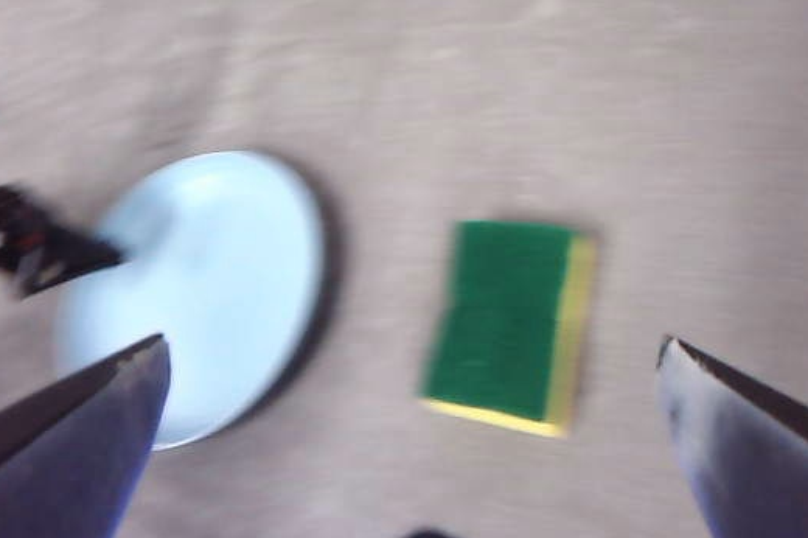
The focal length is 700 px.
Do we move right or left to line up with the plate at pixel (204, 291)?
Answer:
left
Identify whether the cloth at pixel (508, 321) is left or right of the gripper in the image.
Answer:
right
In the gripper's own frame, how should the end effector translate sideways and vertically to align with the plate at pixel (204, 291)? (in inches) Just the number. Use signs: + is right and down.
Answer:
-5.7, 5.8
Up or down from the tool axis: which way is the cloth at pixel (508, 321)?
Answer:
down
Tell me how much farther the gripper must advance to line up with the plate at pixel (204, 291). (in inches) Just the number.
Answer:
12.2
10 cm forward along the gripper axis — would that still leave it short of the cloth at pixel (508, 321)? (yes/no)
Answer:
Yes.
